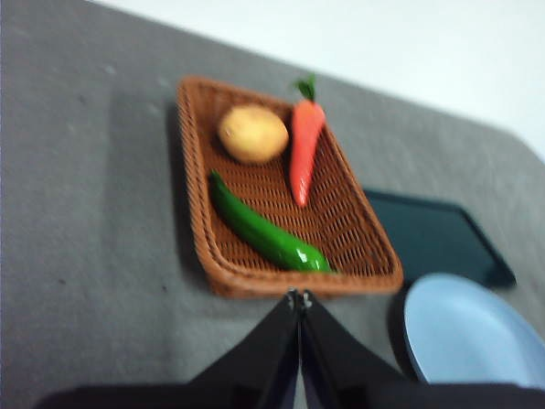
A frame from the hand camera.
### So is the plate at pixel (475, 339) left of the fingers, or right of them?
From what I can see, right.

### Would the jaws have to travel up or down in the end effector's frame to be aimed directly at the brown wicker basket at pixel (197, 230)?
Go down.

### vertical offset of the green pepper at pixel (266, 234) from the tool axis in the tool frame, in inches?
The gripper should go 3 inches down.

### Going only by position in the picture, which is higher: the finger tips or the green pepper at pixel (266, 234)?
In the picture, the green pepper at pixel (266, 234) appears higher than the finger tips.

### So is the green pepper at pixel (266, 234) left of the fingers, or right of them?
From what I can see, left.

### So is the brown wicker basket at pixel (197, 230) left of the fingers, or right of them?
From what I can see, left.

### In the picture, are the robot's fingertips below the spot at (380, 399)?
No.

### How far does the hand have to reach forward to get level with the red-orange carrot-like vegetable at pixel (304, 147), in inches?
Estimated 15 inches.

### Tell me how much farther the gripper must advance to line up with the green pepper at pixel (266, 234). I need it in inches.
Estimated 9 inches.

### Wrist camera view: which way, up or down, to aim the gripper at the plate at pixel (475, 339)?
Camera frame says down.

